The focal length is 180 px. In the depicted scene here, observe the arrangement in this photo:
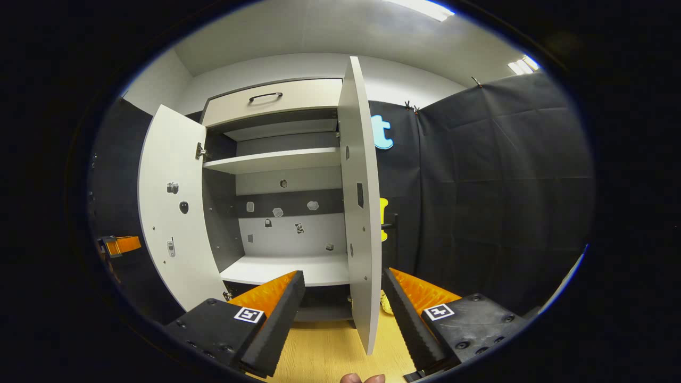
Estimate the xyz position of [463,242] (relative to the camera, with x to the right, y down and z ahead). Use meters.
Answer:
(0.408, 0.177, 0.445)

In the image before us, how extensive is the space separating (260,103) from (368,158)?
0.270 metres

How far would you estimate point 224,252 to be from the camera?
0.293 metres

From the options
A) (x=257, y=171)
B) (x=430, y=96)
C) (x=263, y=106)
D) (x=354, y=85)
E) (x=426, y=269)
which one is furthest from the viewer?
(x=430, y=96)

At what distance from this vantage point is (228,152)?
13.64 inches

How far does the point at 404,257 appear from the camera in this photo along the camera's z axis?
60.5 centimetres

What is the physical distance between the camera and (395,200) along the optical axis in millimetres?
610

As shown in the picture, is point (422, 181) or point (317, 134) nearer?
point (317, 134)

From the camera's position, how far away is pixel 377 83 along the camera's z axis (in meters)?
0.758

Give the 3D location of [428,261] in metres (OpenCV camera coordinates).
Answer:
(0.346, 0.297, 0.571)

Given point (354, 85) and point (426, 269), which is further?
point (426, 269)

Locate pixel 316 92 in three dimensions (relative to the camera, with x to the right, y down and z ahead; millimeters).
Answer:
(-47, -221, 265)

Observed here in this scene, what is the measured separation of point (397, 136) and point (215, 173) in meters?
0.643

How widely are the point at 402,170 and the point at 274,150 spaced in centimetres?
46.4

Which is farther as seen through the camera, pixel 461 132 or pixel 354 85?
pixel 461 132

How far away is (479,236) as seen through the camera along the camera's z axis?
39.1 centimetres

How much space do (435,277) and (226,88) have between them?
5.385 feet

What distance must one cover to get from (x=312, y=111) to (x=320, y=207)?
0.253 metres

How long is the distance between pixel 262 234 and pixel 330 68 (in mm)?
1075

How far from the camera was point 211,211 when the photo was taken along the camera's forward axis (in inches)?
10.69

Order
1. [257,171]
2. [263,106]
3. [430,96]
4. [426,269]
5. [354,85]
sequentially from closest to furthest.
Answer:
[354,85]
[263,106]
[257,171]
[426,269]
[430,96]

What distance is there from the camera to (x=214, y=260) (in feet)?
0.807

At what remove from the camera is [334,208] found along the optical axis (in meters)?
0.423
